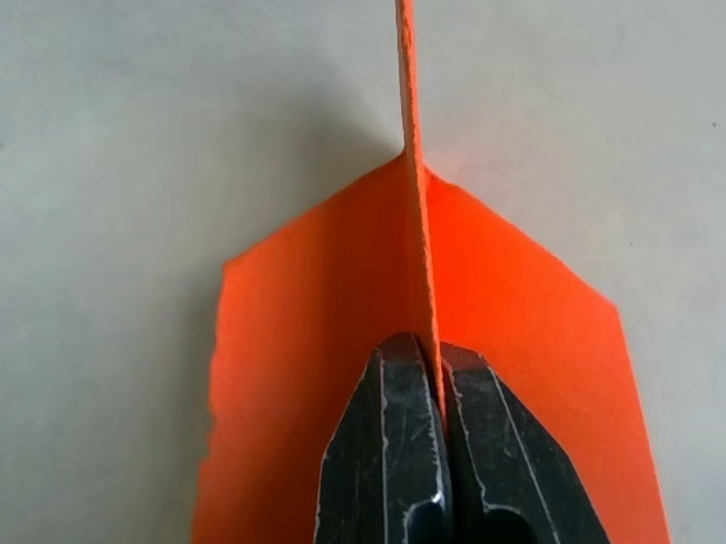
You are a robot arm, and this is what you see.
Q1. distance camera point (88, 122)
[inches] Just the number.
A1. 6.3

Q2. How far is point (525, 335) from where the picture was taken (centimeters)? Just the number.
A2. 10.8

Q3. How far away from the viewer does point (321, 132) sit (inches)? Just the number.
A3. 5.9

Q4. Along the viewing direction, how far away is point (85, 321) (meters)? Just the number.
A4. 0.127

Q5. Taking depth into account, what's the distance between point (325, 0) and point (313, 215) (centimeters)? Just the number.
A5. 8.9

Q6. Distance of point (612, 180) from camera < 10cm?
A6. No

